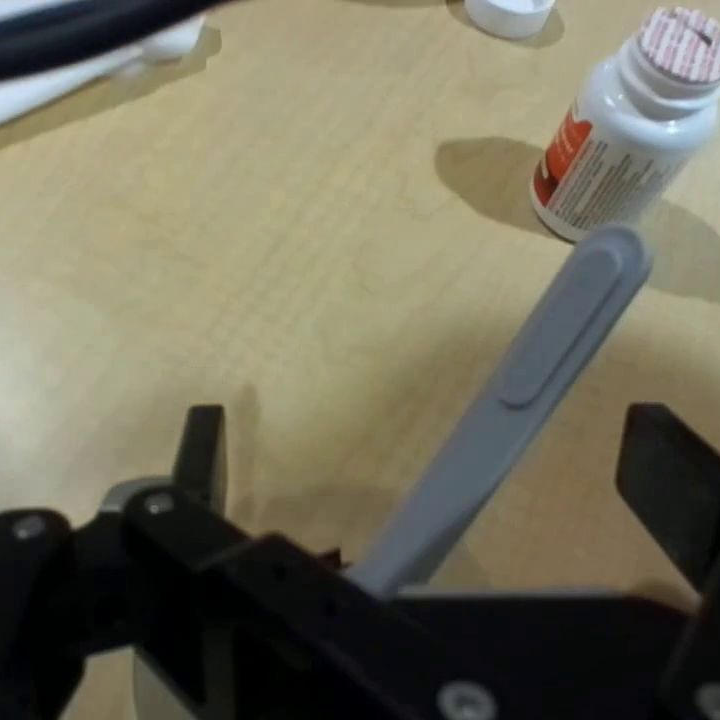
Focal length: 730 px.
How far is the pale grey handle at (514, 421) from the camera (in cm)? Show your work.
Actual span ≈ 1.5 cm
Edges: (479, 396), (535, 435)
Span in pixels = √((535 - 479)² + (435 - 396)²) = 68 px
Distance = focal length · actual span / span in pixels = 730 · 1.5 / 68 = 16.1 cm
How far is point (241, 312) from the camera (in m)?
0.297
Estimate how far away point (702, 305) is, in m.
0.317
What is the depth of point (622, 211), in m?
0.302
